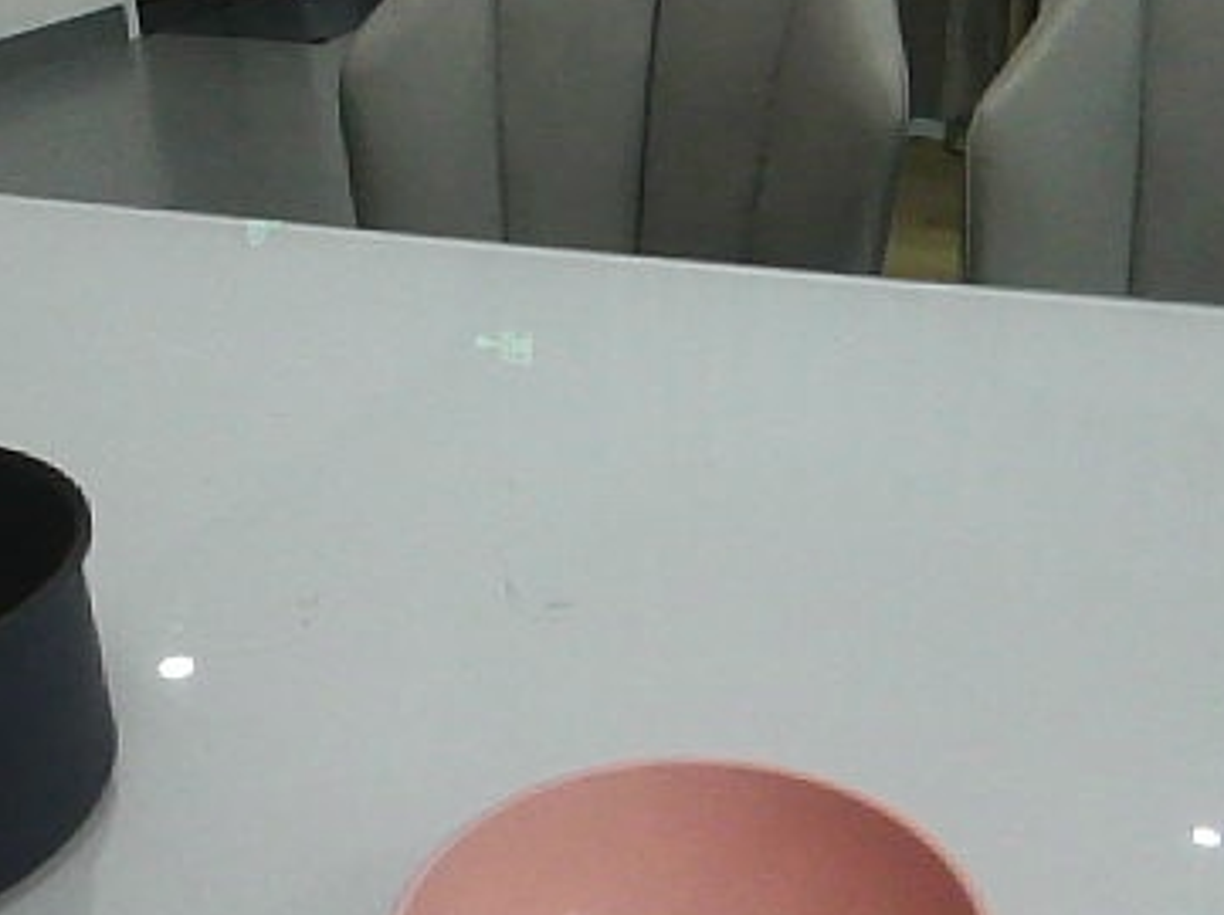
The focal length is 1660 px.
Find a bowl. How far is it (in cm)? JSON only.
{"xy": [662, 859], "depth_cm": 42.3}
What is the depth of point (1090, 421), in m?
0.752
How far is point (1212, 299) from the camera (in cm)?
127.2
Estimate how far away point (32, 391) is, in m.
0.802
